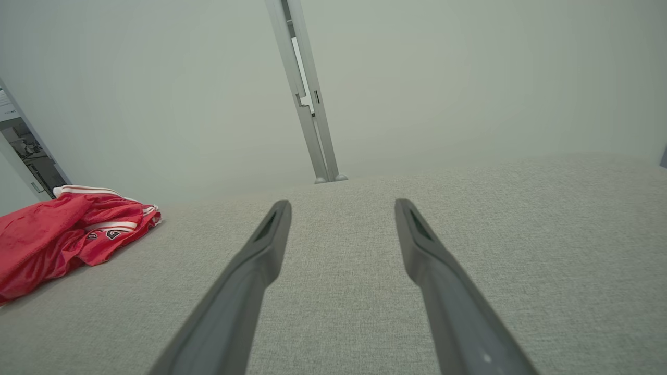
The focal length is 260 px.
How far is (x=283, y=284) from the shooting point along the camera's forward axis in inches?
10.70

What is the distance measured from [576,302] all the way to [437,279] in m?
0.21

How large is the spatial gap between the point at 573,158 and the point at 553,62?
36.5 centimetres

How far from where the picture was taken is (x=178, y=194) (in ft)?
3.07

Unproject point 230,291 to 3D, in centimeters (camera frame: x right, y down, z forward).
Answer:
(-2.7, 2.8, 6.8)

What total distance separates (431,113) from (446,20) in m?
0.22

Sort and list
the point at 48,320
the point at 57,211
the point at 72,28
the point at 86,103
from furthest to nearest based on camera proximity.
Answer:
the point at 86,103
the point at 72,28
the point at 57,211
the point at 48,320

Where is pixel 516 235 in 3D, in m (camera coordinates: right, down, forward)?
(0.192, 0.050, 0.265)

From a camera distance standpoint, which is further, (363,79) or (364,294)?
(363,79)

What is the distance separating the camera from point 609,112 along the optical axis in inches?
24.69

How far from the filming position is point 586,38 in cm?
56.5

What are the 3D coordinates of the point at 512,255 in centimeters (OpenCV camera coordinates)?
(17.3, 6.6, 24.5)

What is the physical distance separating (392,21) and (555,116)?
0.49 meters

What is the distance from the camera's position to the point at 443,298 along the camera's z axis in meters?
0.07

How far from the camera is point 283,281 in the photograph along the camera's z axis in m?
0.27

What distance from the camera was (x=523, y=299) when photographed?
20.5 centimetres

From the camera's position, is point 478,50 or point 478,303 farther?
point 478,50

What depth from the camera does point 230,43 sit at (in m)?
0.68

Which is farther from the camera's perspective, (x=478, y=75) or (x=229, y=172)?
(x=229, y=172)

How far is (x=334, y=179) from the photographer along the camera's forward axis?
2.720ft

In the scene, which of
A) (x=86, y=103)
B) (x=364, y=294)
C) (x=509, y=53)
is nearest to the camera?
(x=364, y=294)

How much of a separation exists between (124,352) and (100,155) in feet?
3.11

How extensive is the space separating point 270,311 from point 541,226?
29.4cm
